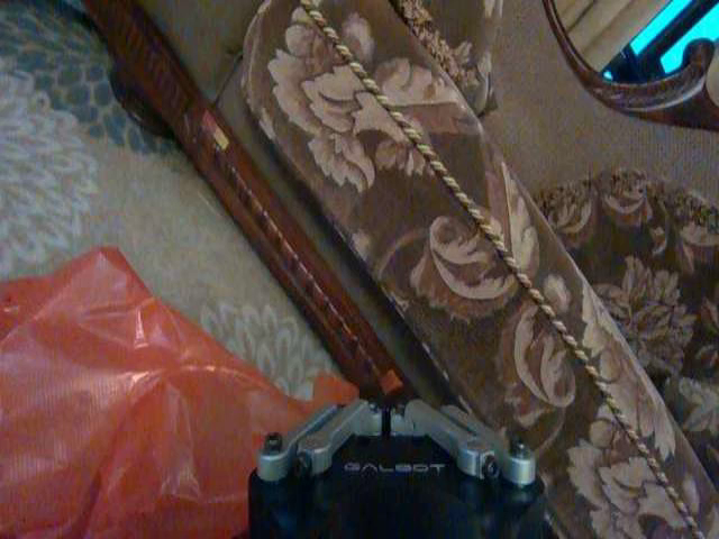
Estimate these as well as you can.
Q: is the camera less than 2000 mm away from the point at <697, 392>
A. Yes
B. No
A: A
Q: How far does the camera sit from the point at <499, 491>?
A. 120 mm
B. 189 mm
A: A
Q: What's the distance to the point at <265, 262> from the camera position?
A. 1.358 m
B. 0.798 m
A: B
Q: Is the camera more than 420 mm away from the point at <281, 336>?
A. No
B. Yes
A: B
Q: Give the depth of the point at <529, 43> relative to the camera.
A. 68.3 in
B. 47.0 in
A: B
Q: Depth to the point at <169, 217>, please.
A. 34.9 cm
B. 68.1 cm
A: B
